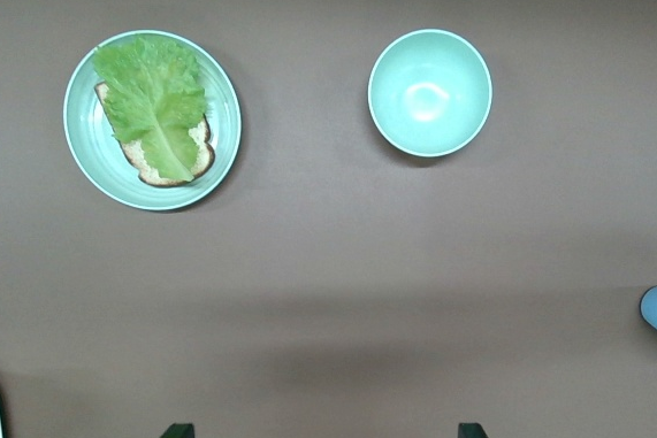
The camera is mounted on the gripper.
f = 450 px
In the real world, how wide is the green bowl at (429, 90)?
about 13.5 cm

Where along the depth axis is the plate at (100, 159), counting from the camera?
about 52.2 cm

